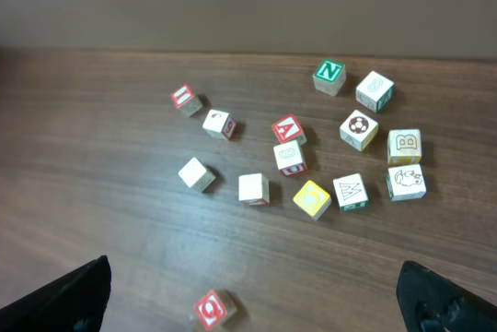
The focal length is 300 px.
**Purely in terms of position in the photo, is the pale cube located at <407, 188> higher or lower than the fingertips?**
In the photo, the pale cube located at <407, 188> appears higher than the fingertips.

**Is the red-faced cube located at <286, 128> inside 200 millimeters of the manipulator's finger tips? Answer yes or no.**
no

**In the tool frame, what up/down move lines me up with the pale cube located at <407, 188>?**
In the gripper frame, the vertical correction needed to align with the pale cube located at <407, 188> is 74 millimeters down.

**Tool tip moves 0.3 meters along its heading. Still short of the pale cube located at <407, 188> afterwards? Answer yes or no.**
no

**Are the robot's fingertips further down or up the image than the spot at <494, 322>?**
The robot's fingertips are further up in the image.

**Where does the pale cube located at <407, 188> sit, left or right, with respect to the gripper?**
Going by the photo, right.

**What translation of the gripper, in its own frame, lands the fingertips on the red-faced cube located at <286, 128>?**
Shift 38 millimeters right, 39 millimeters down and 275 millimeters forward.

